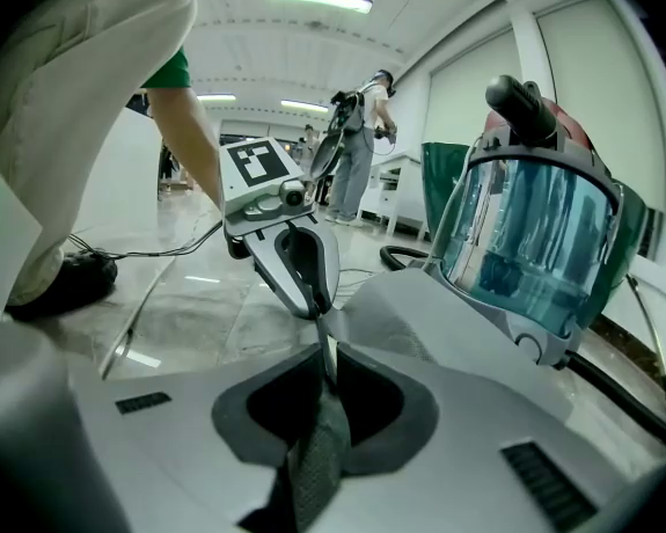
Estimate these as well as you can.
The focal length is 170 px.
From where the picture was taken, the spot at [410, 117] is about 1.93 m away.
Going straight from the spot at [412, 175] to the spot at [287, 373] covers 1.83 m.
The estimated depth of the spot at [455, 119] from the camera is 1.37 m.
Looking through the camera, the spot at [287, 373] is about 0.08 m away.
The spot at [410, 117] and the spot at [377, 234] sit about 2.15 m from each other.
